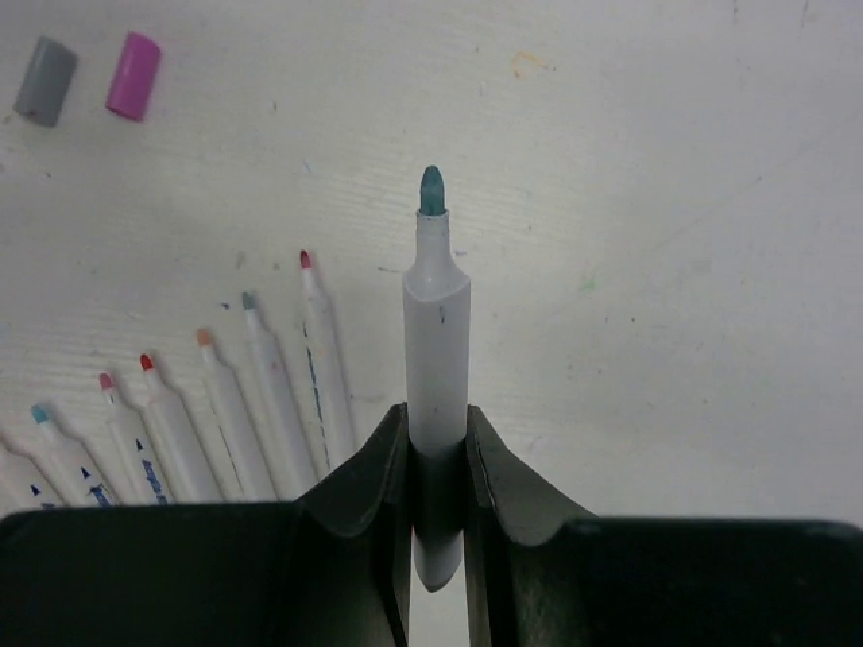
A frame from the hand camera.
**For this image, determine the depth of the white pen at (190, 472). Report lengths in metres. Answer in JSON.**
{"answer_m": 0.230}

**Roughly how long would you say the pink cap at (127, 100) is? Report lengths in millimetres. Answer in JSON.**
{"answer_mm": 32}

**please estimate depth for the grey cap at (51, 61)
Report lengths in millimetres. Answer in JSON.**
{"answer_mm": 201}

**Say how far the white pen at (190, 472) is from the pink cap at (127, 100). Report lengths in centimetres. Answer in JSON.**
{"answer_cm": 15.5}

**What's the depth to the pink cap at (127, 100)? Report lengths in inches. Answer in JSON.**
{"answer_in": 8.1}

